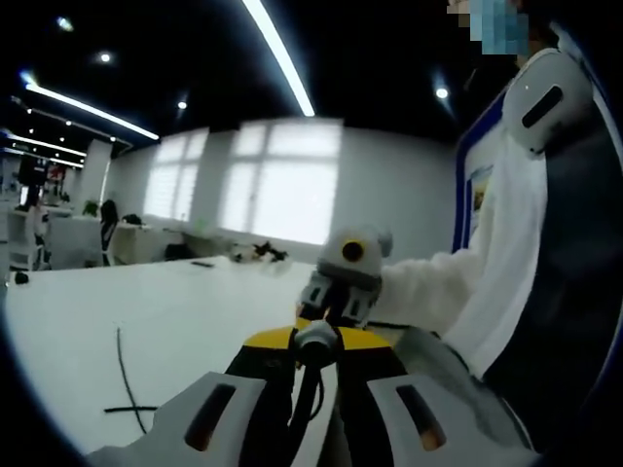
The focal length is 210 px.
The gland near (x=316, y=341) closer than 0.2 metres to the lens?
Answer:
Yes
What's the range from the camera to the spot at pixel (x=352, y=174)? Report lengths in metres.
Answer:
About 2.310 metres from the camera.
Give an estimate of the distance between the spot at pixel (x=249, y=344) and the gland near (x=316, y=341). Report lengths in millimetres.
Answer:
Close to 31 millimetres.
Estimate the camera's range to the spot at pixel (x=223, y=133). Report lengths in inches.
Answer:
It's roughly 103.5 inches from the lens.
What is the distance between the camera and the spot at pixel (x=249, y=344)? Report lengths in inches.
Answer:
That's 3.2 inches.
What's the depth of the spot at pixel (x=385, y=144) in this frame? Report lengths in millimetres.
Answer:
I'd estimate 2230 millimetres.
